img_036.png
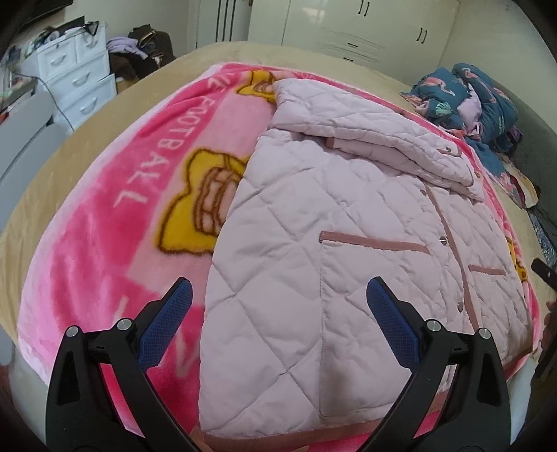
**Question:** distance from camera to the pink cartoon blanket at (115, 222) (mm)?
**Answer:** 190mm

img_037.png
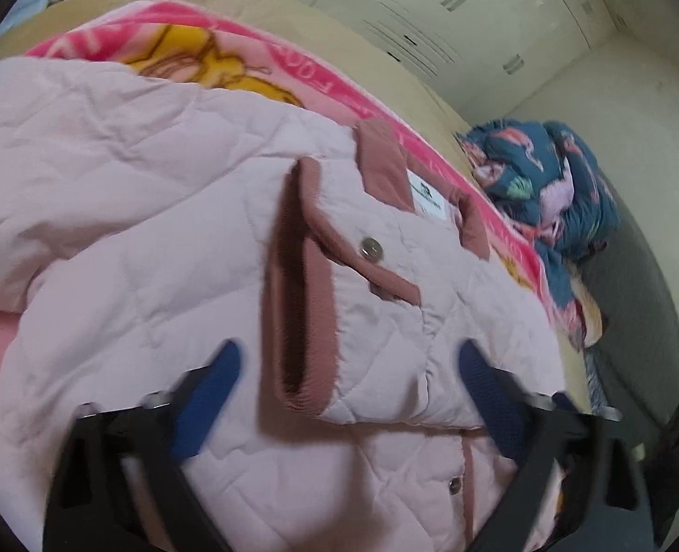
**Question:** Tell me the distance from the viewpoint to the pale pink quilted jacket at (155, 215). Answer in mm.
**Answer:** 117mm

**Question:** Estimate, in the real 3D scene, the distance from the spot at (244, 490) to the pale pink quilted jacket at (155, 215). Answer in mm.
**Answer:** 136mm

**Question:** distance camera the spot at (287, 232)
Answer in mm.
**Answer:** 164mm

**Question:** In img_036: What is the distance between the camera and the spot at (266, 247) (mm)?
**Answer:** 182mm

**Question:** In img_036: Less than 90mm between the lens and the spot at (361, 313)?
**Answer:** nope

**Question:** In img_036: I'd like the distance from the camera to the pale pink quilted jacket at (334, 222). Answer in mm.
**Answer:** 211mm

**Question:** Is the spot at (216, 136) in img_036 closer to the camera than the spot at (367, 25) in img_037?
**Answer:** yep

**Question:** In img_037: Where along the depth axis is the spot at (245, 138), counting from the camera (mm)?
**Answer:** 176mm

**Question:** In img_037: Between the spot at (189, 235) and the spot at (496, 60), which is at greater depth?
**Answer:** the spot at (496, 60)

